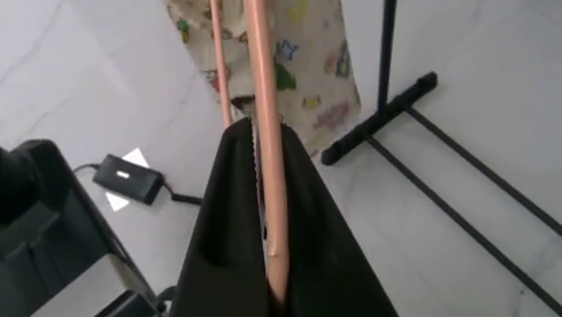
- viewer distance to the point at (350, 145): 4.0 ft
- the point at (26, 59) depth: 5.1 ft
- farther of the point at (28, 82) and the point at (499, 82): the point at (28, 82)
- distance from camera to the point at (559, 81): 4.1 ft
